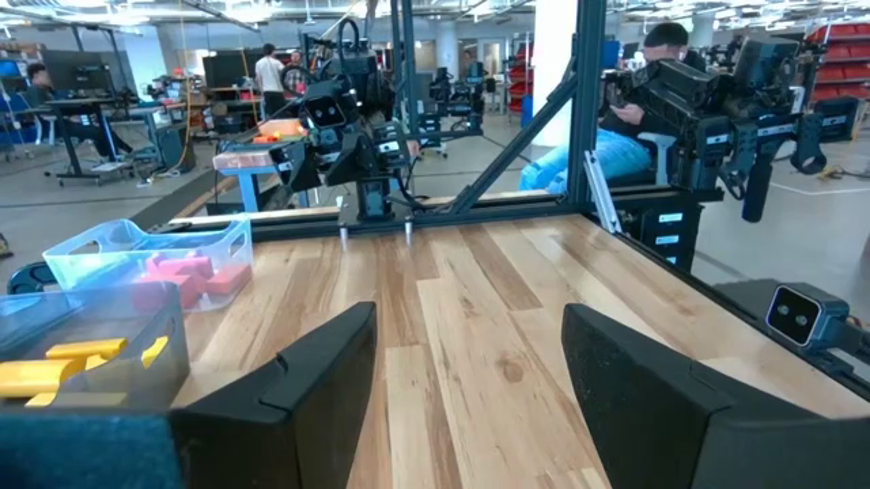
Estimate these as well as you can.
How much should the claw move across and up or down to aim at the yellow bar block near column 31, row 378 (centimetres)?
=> left 34.7 cm; down 16.9 cm
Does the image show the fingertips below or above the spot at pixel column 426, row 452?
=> above
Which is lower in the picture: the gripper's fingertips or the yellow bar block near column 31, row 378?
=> the yellow bar block near column 31, row 378
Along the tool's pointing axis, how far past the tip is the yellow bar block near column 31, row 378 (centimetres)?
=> 20.4 cm
